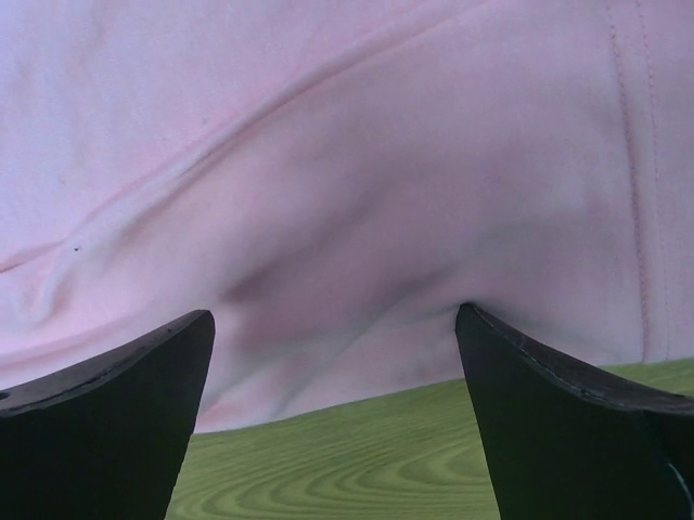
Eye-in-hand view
Input: Is the gripper going to be short of the cloth @ (321, 172) even after moving 60 mm in the direction it points?
A. Yes B. No
Output: B.
Input: sideways offset the cloth @ (321, 172) vs gripper
I need it in mm.
Output: left 4 mm
